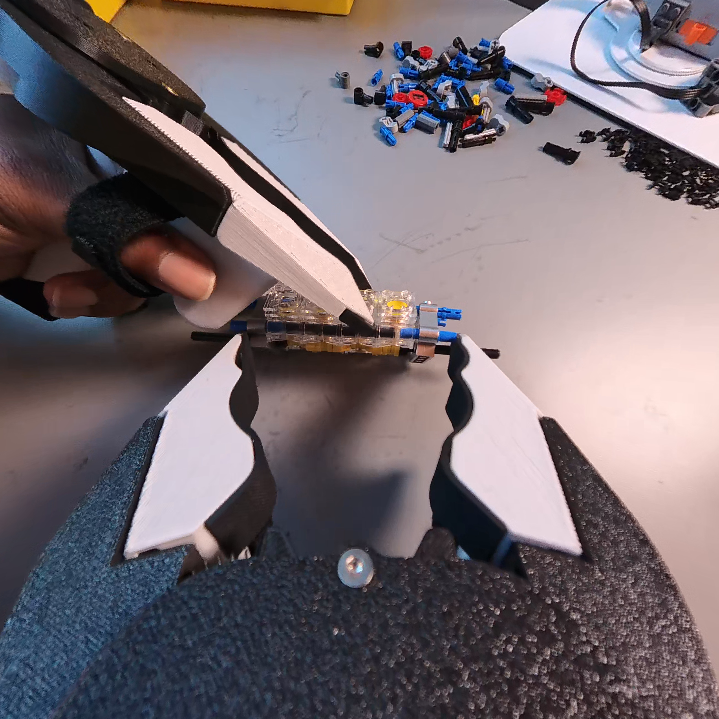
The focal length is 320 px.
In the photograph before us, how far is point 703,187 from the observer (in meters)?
0.21

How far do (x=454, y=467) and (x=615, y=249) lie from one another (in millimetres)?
211

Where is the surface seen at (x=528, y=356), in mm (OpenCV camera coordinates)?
(93, -2, 177)

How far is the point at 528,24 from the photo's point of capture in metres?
0.28

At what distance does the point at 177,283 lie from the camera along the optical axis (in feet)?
0.36

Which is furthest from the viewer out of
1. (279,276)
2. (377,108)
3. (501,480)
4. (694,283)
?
(377,108)

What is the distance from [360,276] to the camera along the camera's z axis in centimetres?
14.7

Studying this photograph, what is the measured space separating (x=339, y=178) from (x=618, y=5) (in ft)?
0.98

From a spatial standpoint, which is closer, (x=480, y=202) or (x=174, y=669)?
(x=174, y=669)

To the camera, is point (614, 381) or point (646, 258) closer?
point (614, 381)

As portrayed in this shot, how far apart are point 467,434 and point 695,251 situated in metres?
0.23

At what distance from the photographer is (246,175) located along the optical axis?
0.439 ft

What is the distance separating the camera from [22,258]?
127 millimetres

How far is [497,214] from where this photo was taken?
0.696ft

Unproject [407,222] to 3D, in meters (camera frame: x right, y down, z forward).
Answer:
(0.031, -0.091, 0.211)

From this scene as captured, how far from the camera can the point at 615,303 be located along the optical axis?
188 mm

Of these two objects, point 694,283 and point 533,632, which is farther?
point 694,283

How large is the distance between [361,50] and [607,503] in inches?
14.44

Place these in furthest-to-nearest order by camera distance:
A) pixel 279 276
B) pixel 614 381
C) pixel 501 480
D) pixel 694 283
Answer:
pixel 694 283
pixel 614 381
pixel 279 276
pixel 501 480

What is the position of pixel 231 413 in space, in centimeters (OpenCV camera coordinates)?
(-3.6, 1.5, 8.8)

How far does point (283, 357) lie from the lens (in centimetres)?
17.7

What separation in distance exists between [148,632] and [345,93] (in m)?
0.33

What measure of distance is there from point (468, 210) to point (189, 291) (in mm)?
184
